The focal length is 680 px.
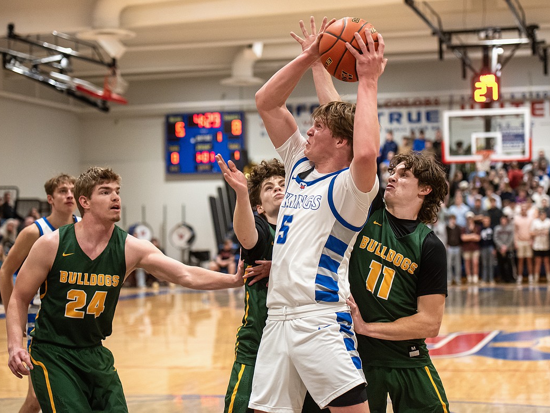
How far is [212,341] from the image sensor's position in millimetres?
9369

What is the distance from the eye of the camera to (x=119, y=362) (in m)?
8.06

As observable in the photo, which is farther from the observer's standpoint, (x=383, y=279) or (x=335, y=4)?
(x=335, y=4)

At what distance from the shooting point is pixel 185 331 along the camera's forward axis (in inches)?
407

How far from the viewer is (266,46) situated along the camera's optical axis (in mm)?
21217

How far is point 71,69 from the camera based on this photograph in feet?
61.7

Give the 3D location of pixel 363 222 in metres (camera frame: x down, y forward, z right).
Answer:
(0.07, 3.00, 0.39)

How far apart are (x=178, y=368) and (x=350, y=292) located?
471cm

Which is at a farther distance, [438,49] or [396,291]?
[438,49]

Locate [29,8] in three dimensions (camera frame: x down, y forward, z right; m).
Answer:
(-4.88, 16.72, -6.06)

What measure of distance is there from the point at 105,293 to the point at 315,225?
4.54 ft

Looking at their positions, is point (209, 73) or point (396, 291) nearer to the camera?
point (396, 291)

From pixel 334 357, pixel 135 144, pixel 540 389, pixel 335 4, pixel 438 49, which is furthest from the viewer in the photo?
pixel 135 144

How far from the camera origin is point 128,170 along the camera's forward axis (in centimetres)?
2546

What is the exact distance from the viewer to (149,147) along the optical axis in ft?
83.3

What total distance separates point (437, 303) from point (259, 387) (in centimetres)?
102

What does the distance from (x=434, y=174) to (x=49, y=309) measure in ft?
7.10

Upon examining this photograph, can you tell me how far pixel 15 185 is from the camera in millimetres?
22496

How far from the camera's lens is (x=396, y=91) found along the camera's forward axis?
23033mm

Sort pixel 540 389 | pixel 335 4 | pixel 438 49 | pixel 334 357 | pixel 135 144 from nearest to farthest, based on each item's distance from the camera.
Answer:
pixel 334 357 → pixel 540 389 → pixel 335 4 → pixel 438 49 → pixel 135 144

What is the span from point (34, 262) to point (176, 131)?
21.0 m

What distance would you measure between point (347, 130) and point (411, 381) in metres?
1.30

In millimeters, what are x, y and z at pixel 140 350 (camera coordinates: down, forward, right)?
(1875, 8815, -1751)
